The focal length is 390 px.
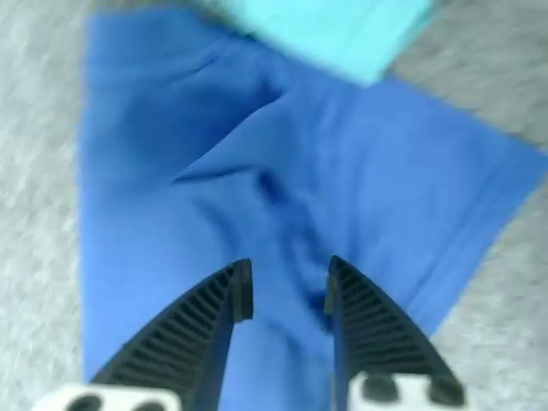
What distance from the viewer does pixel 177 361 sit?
0.286 feet

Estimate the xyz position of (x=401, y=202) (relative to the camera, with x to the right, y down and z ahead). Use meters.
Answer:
(0.062, -0.002, 0.185)

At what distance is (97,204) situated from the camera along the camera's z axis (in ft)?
0.685

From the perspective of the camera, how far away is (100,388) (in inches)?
2.91

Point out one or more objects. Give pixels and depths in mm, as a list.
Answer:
- teal shirt [342,29]: 148 mm
- blue shirt [170,129]: 193 mm

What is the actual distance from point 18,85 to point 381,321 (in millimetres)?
211

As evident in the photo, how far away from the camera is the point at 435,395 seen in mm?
72

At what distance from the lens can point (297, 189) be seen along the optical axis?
0.189m

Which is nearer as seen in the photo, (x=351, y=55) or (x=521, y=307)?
(x=351, y=55)

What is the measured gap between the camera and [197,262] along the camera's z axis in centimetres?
20.7

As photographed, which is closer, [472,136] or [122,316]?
[472,136]

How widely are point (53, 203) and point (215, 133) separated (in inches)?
3.95

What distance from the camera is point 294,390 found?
0.215 m

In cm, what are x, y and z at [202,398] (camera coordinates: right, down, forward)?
(-1.5, 4.2, 8.5)

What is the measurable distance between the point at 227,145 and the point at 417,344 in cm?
12.6

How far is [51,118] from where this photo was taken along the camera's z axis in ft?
0.664

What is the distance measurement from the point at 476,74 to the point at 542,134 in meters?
0.040

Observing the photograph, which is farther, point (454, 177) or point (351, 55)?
point (454, 177)
